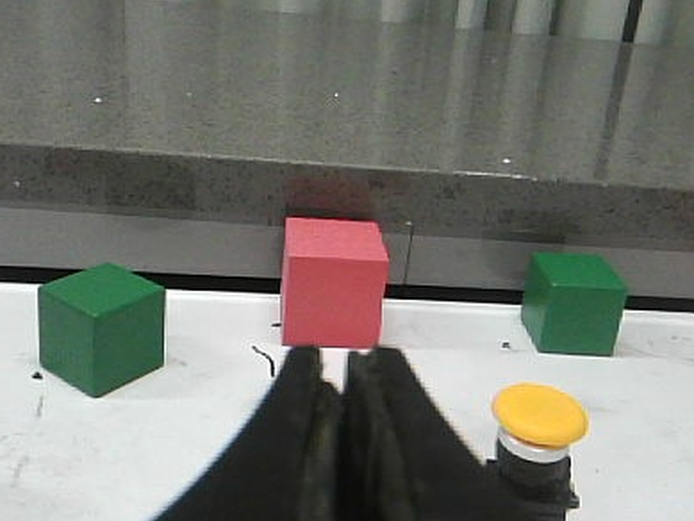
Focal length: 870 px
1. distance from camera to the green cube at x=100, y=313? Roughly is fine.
18 inches.
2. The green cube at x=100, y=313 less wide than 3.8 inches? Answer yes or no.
Yes.
